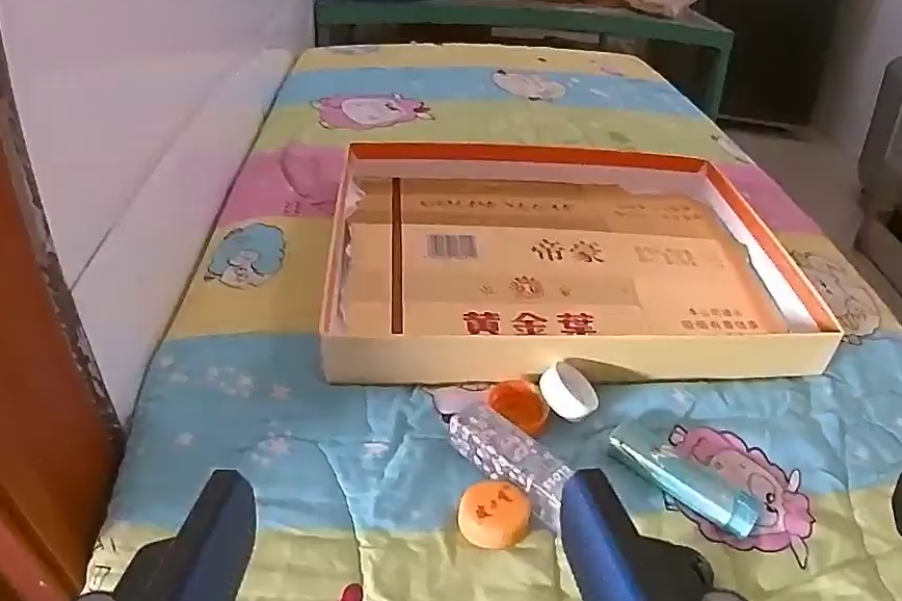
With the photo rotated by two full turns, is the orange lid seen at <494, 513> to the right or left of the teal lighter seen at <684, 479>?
left
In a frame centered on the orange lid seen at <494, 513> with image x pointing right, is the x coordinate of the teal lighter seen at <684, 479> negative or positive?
positive
